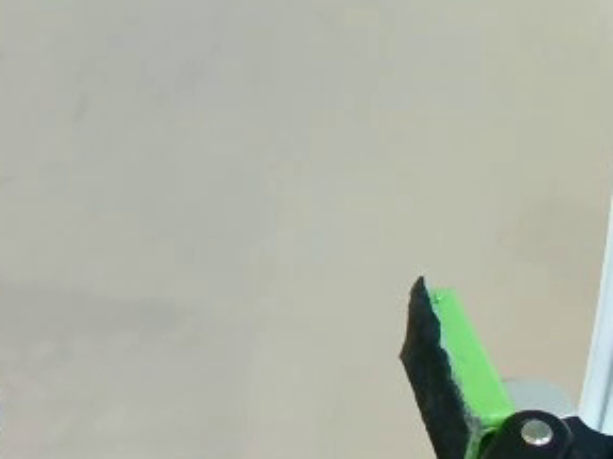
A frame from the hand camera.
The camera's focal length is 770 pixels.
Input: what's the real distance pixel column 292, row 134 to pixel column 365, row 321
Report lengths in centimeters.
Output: 7.7
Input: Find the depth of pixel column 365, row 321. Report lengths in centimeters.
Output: 29.9
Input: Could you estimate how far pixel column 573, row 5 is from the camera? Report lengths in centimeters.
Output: 30.5
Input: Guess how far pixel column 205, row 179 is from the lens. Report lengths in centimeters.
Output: 28.6
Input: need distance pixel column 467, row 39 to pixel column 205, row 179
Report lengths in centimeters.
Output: 11.8
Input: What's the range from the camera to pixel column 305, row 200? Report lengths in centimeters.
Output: 29.2
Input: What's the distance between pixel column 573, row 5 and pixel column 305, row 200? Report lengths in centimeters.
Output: 14.1
